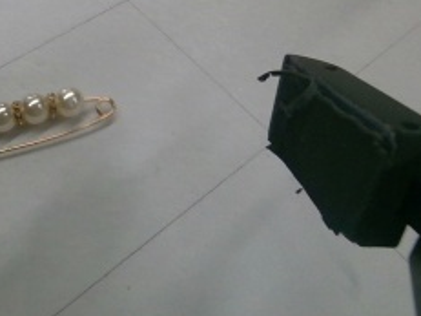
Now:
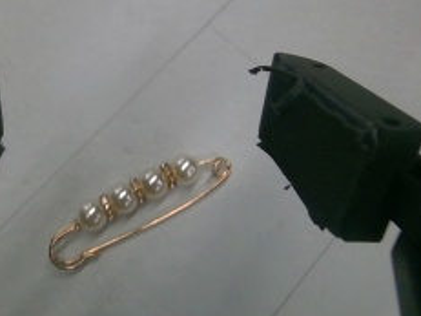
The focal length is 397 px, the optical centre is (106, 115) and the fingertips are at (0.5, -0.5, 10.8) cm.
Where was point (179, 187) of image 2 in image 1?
[63, 118]
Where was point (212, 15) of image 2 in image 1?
out of view
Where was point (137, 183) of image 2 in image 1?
[19, 104]
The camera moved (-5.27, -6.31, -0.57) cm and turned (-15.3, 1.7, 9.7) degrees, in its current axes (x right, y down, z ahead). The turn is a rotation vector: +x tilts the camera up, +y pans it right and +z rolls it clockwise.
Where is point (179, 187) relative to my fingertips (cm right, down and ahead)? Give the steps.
Same point in image 1: (63, 118)
Lens distortion: small
Without the rotation = (63, 118) rotated by (15.3, -1.7, -9.7) degrees = (41, 19)
Disparity in y = 19 - 187 = -168 px
Pixels from centre = 19 - 115 = -96 px
Depth = (focal length * move down - pixels from centre * move ahead) / disparity = (397 * (-6.31) - (-96) * (-0.57)) / (-168) = (-2505.07 - 54.72) / (-168) = -2559.79 / (-168) = 15.2 cm
Right of the camera = (x - centre x) * depth / focal length = (179 - 106) * 15.2 / 397 = 2.8 cm
Down from the camera = (y - centre y) * depth / focal length = (187 - 115) * 15.2 / 397 = 2.8 cm
Offset = (right, down, depth) - fingertips = (2.8, 2.8, 15.2) - (0.5, -0.5, 10.8) = (2.3, 3.3, 4.4) cm
Between the fingers? no
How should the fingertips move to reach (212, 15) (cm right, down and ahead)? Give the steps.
Same point in image 1: out of view, so can't triangulate
Depth by eye ~ 17.3 cm
Right of the camera = (x - centre x) * depth / focal length = (212 - 106) * 17.3 / 397 = 4.6 cm
Down from the camera = (y - centre y) * depth / focal length = (15 - 115) * 17.3 / 397 = -4.4 cm
Offset = (right, down, depth) - fingertips = (4.6, -4.4, 17.3) - (0.5, -0.5, 10.8) = (4.1, -3.9, 6.5) cm
Between the fingers? no
